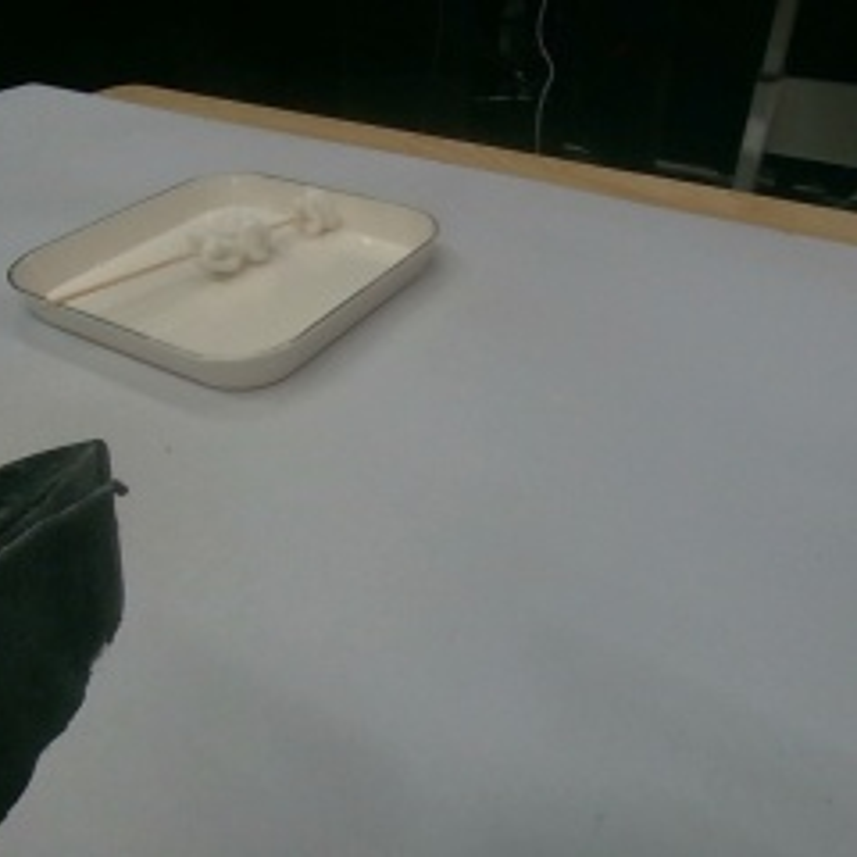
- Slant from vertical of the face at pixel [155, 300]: 90 deg
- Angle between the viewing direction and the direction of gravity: 52 deg
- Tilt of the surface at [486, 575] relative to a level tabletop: 0 deg
